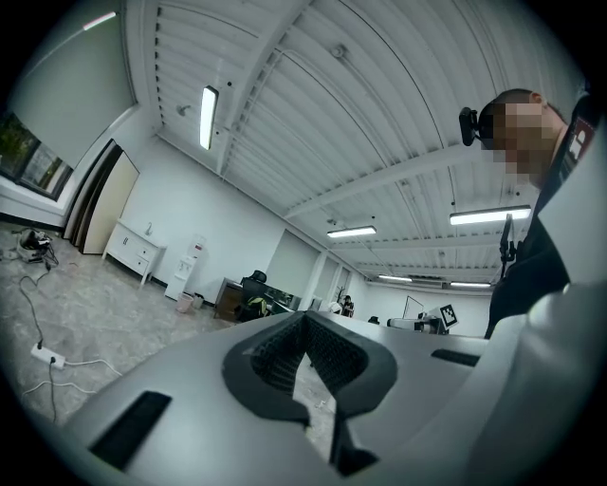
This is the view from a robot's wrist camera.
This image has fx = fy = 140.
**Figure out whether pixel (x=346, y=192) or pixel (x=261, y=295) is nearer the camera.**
Pixel (x=346, y=192)

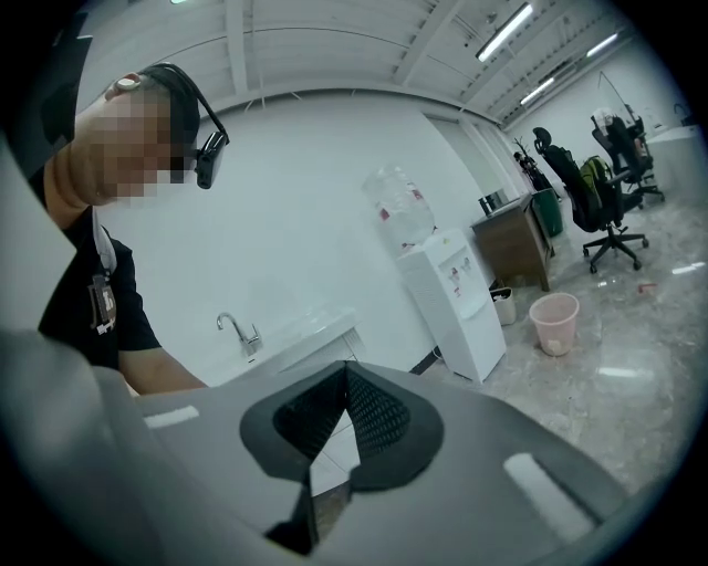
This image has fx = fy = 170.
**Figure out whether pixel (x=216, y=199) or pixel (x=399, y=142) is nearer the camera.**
Pixel (x=216, y=199)

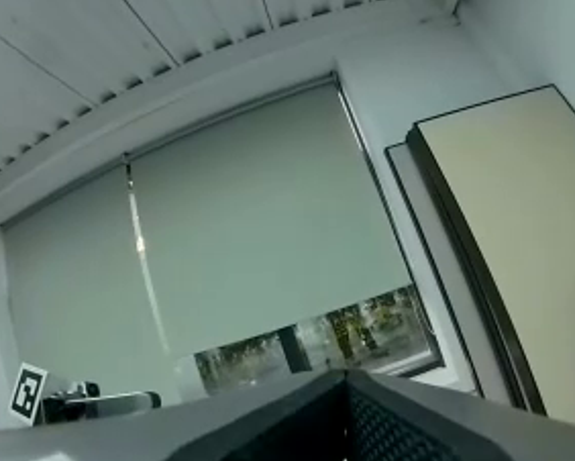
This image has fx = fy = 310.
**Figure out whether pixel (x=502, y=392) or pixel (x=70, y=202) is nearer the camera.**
Pixel (x=502, y=392)

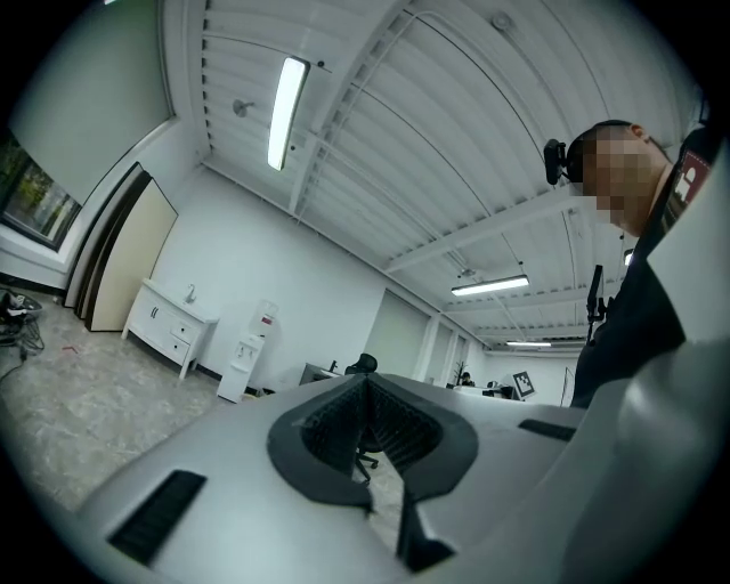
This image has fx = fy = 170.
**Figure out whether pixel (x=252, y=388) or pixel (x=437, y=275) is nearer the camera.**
Pixel (x=252, y=388)

